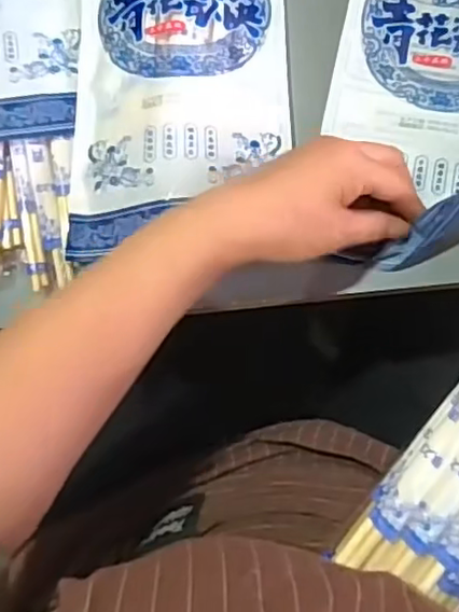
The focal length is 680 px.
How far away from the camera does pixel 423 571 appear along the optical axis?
316mm

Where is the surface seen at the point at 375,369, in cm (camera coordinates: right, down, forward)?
(12.7, 5.2, 59.7)

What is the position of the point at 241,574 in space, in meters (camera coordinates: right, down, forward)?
(0.006, 0.091, 0.259)

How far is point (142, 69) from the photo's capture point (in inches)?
16.81

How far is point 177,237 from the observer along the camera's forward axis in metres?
0.345

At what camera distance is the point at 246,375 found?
0.583 m

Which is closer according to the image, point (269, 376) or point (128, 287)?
point (128, 287)

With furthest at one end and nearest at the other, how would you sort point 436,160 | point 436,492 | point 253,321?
point 253,321
point 436,160
point 436,492

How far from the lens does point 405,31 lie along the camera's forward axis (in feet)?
1.432

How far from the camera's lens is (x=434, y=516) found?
0.312 m

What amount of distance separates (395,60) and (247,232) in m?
0.187

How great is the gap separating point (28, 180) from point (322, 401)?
0.310 meters

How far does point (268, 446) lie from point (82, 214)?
201 mm

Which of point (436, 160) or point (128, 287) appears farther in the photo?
point (436, 160)

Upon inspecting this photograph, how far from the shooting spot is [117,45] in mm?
438

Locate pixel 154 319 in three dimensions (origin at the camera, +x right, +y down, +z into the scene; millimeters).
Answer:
(-36, 5, 348)

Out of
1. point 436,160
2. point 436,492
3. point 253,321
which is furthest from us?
point 253,321

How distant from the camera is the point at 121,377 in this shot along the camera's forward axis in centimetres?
35.3

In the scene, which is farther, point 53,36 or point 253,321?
point 253,321

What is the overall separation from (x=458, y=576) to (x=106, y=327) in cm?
19.2

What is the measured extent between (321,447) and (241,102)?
240 mm

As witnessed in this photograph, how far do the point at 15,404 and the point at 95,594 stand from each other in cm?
9.4

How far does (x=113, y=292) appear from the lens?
33.9 centimetres
